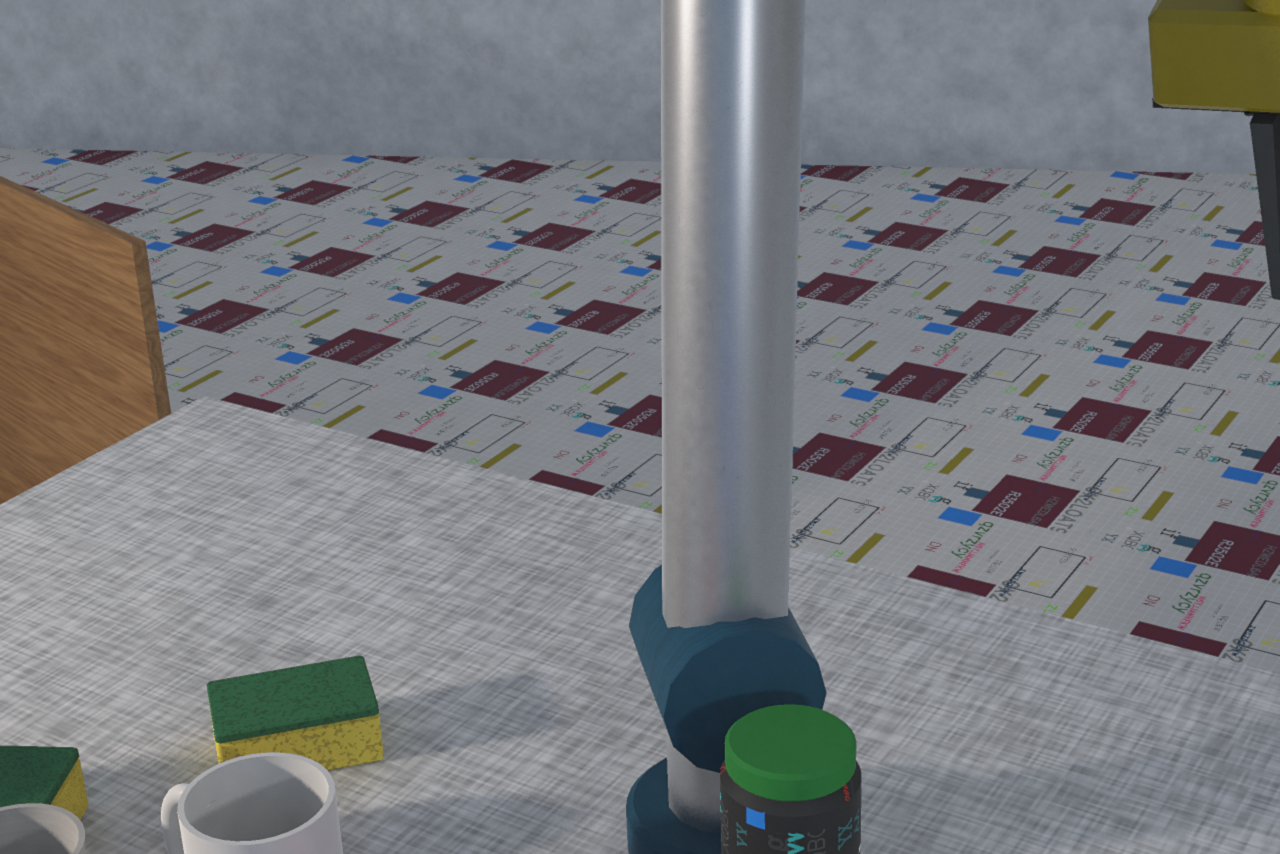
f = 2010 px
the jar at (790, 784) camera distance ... 90.9 centimetres
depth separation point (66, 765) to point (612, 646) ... 16.9 centimetres
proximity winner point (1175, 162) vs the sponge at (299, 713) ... the sponge at (299, 713)
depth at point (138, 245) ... 180.5 centimetres
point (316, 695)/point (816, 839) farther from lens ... point (316, 695)
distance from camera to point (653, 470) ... 294.2 centimetres
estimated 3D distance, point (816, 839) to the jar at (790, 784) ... 3.2 centimetres
